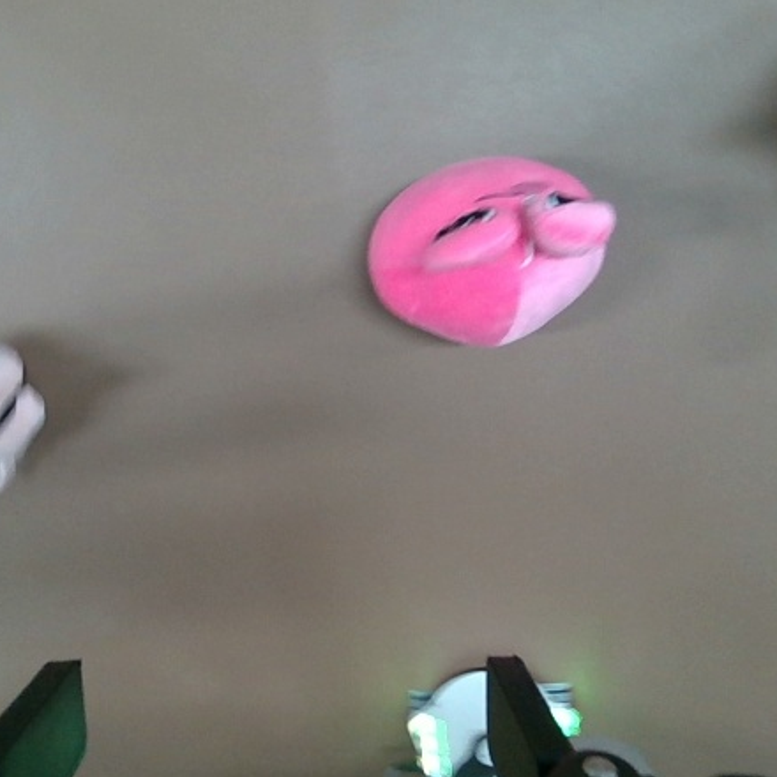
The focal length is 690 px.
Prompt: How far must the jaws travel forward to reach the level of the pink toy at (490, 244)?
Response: Roughly 12.6 inches ahead of the tips.

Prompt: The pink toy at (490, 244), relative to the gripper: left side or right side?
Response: Hmm, right.

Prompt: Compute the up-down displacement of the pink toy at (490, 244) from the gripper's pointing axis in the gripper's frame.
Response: A correction of 5.6 inches up.

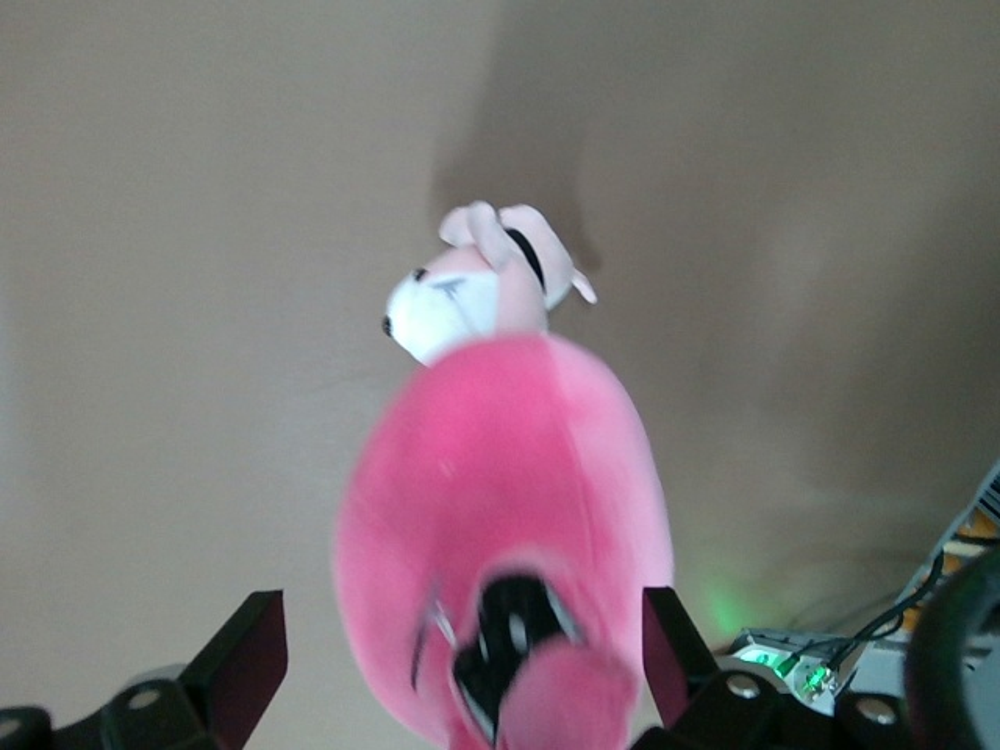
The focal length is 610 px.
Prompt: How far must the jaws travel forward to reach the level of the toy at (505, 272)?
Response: Roughly 9.8 inches ahead of the tips.

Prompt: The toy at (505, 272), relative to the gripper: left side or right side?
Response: Hmm, right.

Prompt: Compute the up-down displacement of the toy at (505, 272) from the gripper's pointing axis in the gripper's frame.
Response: A correction of 4.0 inches up.

